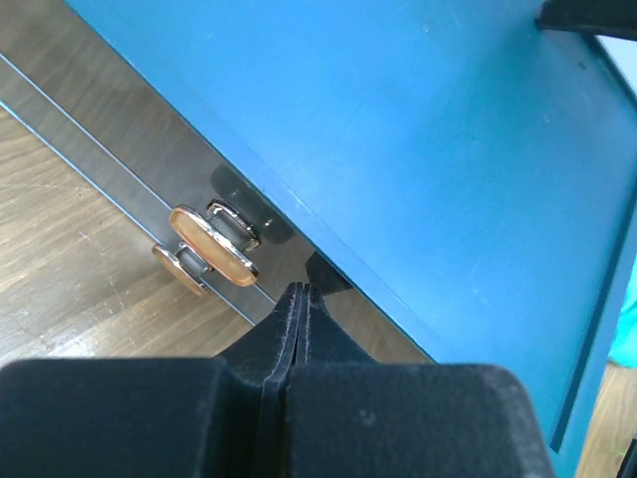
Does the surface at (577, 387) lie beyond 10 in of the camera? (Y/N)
N
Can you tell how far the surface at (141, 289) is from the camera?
Roughly 0.242 m
